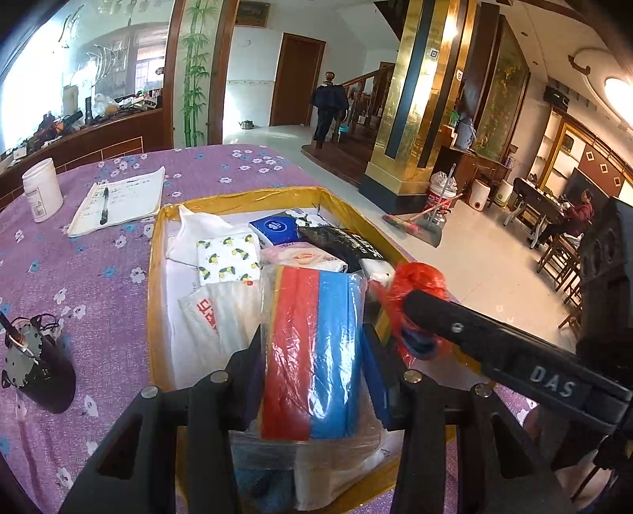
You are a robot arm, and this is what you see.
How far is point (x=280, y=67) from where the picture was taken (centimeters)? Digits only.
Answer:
338.6
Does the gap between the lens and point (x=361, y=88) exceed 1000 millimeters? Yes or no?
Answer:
yes
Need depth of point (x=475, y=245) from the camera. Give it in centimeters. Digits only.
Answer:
204.4
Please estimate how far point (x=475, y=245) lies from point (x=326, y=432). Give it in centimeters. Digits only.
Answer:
253.7
